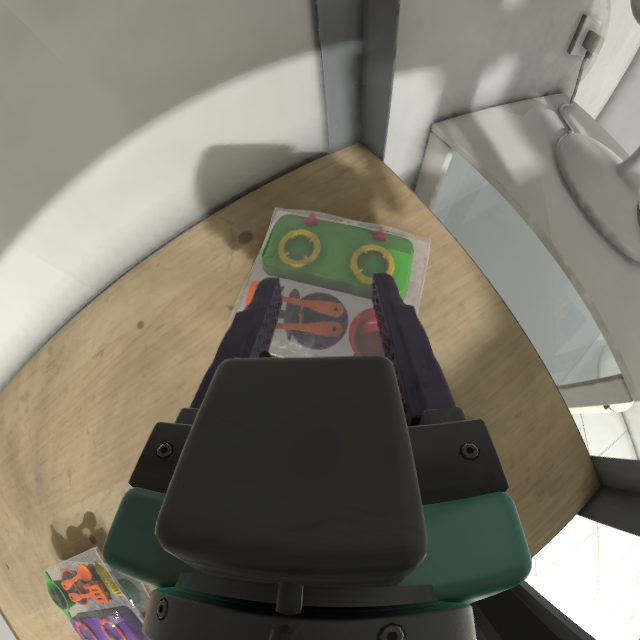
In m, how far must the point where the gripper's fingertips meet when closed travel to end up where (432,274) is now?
0.09

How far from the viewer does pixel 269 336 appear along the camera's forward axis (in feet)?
0.45

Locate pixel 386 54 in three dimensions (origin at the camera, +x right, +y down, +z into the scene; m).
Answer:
(0.046, -0.184, 0.148)

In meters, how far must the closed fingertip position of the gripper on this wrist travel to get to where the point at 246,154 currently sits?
0.14

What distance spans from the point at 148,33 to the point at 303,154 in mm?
176

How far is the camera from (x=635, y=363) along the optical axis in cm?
18.8

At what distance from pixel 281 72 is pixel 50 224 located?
199 millimetres

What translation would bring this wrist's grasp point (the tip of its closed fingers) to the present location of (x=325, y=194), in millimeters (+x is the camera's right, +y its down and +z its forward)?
(1, -88, 71)

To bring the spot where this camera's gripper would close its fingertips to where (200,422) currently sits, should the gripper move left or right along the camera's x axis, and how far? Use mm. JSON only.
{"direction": "left", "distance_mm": 21}

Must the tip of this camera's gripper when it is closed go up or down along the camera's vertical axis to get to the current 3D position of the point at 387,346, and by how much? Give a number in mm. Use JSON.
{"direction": "down", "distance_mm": 28}

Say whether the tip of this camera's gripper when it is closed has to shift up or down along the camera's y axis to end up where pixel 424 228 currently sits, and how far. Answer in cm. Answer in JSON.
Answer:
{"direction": "up", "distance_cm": 5.5}

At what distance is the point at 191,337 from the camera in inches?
8.35

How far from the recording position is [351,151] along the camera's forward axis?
25.2 centimetres

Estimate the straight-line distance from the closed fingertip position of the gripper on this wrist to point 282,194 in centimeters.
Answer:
12.2

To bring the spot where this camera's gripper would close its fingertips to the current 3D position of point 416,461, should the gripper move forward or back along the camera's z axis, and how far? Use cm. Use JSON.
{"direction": "back", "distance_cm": 11.4}

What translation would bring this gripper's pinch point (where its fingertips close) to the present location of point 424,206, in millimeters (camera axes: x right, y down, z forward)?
(84, -77, 62)

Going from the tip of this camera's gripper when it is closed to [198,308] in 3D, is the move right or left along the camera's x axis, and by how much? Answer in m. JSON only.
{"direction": "left", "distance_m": 0.097}

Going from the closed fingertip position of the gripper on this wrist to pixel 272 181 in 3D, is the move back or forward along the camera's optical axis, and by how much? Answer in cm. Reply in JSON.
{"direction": "forward", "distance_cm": 8.0}

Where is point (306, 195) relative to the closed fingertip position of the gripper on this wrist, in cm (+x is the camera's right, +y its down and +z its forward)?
(-1.5, -8.8, 7.2)

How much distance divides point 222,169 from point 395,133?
7.57 inches
